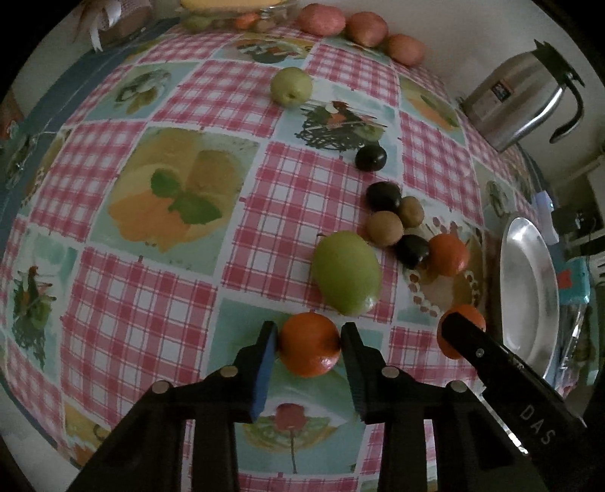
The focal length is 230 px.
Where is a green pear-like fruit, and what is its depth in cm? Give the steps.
Pixel: (345, 267)
Opposite edges: (330, 235), (364, 312)
Span in pixels = √((364 - 330)² + (312 - 235)²) = 84 px
Real span ≈ 4.9 cm
Distance = focal length × real span / span in pixels = 230 × 4.9 / 84 = 13.4 cm
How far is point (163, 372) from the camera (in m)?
0.116
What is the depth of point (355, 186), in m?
0.179
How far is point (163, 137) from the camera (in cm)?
15.1
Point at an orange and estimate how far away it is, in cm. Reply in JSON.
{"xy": [309, 339], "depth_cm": 11.3}
